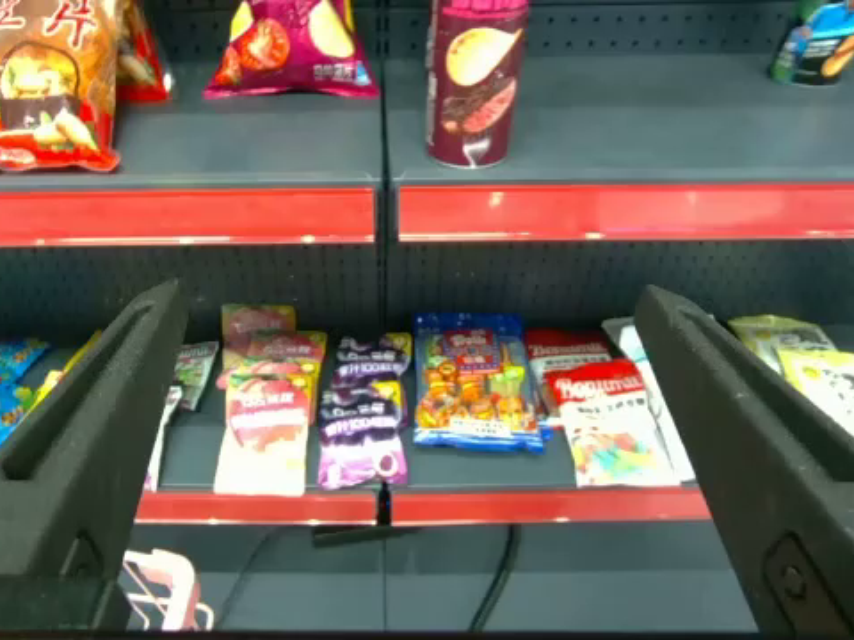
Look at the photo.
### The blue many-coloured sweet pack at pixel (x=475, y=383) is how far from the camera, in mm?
773

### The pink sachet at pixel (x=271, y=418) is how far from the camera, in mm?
734

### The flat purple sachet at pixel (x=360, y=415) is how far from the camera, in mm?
757

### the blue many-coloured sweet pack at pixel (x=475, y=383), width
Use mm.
148

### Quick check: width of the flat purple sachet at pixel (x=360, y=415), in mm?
111

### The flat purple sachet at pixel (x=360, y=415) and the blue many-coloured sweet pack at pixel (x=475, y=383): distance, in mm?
160

